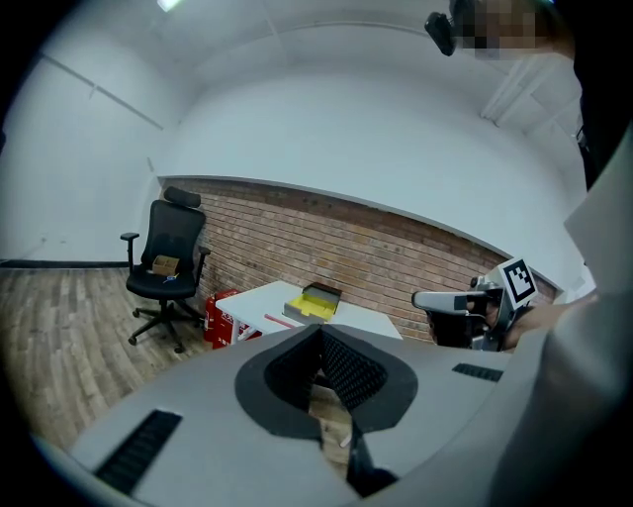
Relative to the camera, pixel [371, 199] sits at a depth of 86.8 centimeters.
The box seen at [315, 302] is at a depth of 79.2 centimeters.
For pixel [387, 170] versus pixel [214, 182], closer to the camera is pixel [387, 170].
Out of pixel [432, 168] and pixel [226, 198], the one further from the camera is pixel [226, 198].
The distance between the lens and pixel [449, 241] is 89.1 centimeters.
Along the camera's viewing axis, pixel [260, 194] is 115.4 centimeters out.
